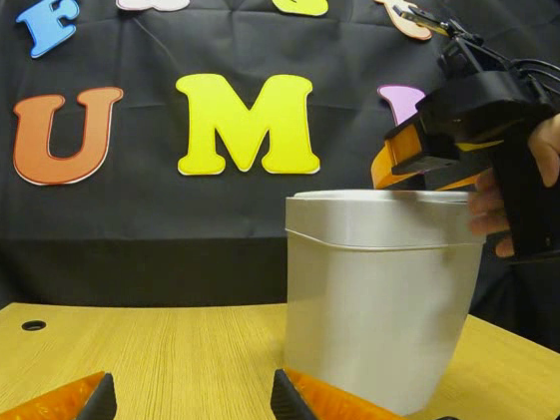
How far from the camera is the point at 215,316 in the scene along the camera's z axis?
1.962ft

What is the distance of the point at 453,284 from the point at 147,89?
0.742 meters

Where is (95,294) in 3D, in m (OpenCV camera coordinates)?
(-0.406, 0.212, 0.599)

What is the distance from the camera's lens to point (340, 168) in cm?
79.0

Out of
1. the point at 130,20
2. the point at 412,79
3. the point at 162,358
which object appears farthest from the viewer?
the point at 412,79

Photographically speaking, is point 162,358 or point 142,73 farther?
point 142,73

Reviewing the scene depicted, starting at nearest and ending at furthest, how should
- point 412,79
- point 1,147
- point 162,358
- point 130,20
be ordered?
point 162,358 < point 1,147 < point 130,20 < point 412,79

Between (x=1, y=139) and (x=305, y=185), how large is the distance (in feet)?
2.519

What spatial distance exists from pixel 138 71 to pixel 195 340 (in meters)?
0.703

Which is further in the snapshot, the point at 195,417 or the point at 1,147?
the point at 1,147

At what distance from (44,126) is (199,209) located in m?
0.453

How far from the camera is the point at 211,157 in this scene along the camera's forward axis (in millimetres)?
699

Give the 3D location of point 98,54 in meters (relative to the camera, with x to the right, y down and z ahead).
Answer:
(-0.426, -0.483, 0.640)

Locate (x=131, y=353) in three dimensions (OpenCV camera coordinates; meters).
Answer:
(-0.220, 0.251, 0.404)

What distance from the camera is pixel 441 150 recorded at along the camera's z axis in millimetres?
198

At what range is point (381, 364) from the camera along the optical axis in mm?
267

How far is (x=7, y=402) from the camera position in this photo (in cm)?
20.3

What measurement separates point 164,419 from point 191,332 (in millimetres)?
254

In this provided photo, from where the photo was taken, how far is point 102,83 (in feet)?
2.107

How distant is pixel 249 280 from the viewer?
68.2 centimetres

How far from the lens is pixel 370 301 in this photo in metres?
0.256

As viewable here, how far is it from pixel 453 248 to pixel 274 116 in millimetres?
584
